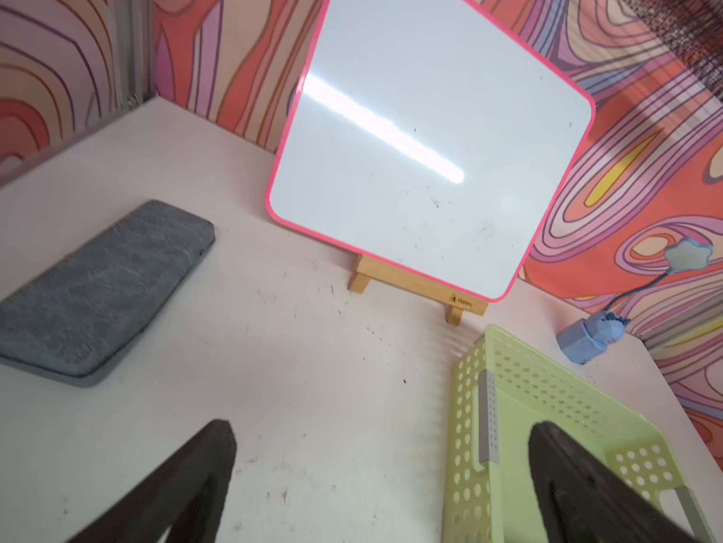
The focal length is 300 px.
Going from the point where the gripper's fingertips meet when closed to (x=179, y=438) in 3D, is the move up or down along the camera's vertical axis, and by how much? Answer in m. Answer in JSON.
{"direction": "down", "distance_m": 0.066}

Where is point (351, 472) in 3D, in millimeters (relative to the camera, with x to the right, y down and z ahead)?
(-7, 164, 268)

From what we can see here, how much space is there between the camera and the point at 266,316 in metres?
0.322

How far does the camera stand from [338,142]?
1.071ft

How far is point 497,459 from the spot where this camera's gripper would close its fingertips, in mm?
200

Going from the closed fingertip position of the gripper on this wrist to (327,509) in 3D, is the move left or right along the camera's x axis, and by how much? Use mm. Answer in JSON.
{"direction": "left", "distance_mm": 33}

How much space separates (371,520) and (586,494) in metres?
0.239

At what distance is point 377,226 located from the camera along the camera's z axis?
0.362 m

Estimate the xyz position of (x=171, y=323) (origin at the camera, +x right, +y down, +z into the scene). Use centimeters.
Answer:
(-16.6, 4.2, 28.0)

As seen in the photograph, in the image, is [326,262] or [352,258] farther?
[352,258]

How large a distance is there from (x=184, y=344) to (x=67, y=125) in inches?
13.19

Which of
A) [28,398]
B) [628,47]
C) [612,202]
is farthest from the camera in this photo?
[612,202]

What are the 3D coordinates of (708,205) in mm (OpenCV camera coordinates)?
(667, -118, 528)

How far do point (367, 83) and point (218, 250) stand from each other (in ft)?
0.760

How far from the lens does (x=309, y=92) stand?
30.7 cm

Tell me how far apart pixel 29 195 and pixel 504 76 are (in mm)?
492

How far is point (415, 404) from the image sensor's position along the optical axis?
0.334 meters

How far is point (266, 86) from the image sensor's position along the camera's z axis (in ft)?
1.532

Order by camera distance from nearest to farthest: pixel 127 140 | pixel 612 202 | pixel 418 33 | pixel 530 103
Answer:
pixel 418 33 < pixel 530 103 < pixel 127 140 < pixel 612 202

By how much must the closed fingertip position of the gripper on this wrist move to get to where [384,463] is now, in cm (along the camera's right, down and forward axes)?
(1.5, 11.8, 18.8)

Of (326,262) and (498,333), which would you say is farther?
(326,262)

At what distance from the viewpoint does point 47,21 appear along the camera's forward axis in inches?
12.96

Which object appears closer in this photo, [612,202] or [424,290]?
[424,290]

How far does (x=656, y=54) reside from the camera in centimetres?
40.6

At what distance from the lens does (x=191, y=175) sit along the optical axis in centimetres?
39.3

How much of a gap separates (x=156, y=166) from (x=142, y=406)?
0.265m

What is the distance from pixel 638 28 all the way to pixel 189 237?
630 mm
